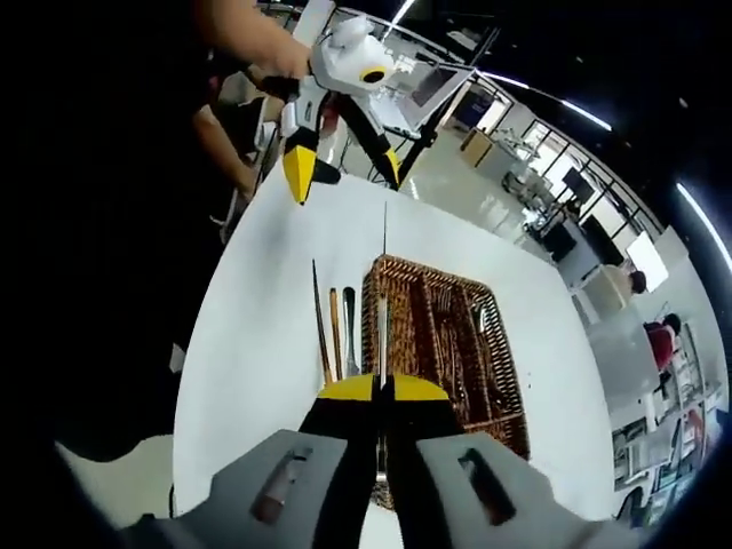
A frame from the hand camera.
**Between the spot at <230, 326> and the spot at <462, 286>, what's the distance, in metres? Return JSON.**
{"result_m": 0.370}

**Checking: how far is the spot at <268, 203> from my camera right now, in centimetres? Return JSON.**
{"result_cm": 39.9}

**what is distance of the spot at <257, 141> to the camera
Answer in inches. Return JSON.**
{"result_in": 28.9}

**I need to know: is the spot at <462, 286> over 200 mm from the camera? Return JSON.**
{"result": true}

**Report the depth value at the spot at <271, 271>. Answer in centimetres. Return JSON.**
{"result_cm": 32.3}

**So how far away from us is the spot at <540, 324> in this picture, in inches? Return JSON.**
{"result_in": 22.2}

